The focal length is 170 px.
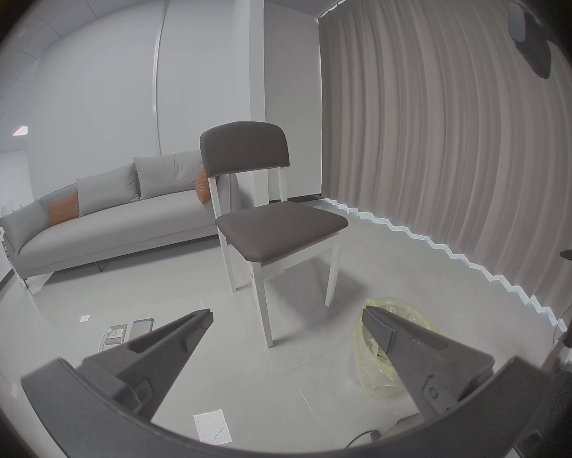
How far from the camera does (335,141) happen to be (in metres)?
1.949

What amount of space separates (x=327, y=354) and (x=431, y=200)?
4.747 ft

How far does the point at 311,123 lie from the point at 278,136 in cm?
169.4

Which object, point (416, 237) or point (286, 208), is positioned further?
point (416, 237)

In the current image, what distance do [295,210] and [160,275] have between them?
984 millimetres

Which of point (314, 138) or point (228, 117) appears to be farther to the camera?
point (314, 138)

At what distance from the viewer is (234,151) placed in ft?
1.932

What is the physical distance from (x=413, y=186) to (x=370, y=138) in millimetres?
669

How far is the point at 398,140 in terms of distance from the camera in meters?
1.292

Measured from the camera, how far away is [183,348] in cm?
5.9

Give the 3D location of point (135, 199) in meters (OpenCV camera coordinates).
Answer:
(-1.386, -0.279, 1.185)

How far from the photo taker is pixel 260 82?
0.960 meters

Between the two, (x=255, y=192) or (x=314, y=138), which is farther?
(x=314, y=138)

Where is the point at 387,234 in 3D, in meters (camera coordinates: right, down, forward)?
(0.947, 0.051, 1.399)

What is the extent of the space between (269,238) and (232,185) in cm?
81.0

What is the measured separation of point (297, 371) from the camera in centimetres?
46.7

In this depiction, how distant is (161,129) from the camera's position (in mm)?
1290

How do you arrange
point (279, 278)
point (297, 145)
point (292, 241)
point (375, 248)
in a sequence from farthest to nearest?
point (297, 145) > point (375, 248) > point (279, 278) > point (292, 241)

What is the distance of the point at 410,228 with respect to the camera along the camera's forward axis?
1362mm

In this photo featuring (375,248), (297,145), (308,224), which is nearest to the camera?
(308,224)

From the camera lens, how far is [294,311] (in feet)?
2.356

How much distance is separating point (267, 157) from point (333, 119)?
1778mm

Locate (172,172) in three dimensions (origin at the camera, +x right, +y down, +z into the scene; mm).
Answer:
(-1015, -509, 1261)
